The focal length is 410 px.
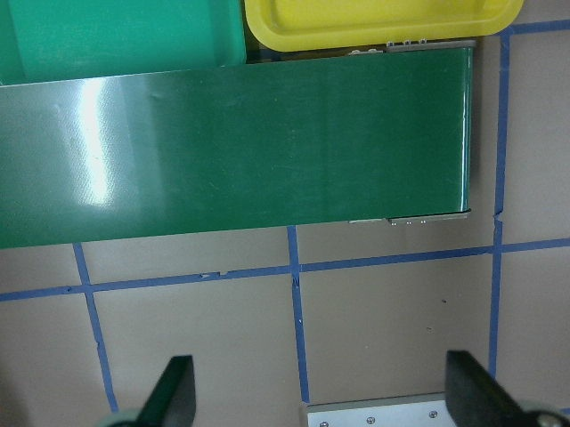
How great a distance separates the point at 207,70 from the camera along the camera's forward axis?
0.361 meters

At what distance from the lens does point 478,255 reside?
0.487 meters

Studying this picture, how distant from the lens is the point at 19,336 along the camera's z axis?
503 mm

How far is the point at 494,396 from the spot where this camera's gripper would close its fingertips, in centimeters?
6.6

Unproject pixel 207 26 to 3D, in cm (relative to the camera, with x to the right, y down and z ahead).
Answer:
(-8.0, -18.8, 41.5)

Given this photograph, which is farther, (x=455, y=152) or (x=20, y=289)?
(x=20, y=289)

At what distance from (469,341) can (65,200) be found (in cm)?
48.6

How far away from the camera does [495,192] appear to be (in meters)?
0.467

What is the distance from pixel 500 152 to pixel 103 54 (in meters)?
0.433

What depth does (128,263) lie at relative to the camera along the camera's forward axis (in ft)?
1.579

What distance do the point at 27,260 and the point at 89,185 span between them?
0.553 feet

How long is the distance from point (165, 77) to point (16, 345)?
1.274ft

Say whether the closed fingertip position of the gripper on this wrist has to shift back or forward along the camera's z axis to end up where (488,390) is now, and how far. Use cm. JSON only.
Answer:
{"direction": "back", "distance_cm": 4.3}

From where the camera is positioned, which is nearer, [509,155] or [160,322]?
[509,155]

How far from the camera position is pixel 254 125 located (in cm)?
37.5

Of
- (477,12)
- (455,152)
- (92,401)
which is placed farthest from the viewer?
(92,401)

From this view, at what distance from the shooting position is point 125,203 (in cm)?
39.0

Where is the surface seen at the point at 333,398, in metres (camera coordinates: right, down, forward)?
(0.060, 0.238, 0.533)

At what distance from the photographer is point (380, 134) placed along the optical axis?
1.243 ft

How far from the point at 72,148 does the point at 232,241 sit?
19.0 cm

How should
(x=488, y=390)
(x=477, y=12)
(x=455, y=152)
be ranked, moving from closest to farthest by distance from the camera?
(x=488, y=390) → (x=455, y=152) → (x=477, y=12)

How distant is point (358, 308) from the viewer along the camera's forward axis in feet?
1.645

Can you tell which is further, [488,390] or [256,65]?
[256,65]

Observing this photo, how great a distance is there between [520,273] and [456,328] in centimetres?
10.1

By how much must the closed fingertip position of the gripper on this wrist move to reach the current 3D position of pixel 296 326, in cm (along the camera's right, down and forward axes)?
(0.0, 8.0, 34.5)

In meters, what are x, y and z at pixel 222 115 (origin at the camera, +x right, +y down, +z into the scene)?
(-0.058, -0.088, 0.372)

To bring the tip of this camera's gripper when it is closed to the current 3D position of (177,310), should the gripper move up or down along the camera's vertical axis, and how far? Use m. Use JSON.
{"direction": "down", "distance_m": 0.059}
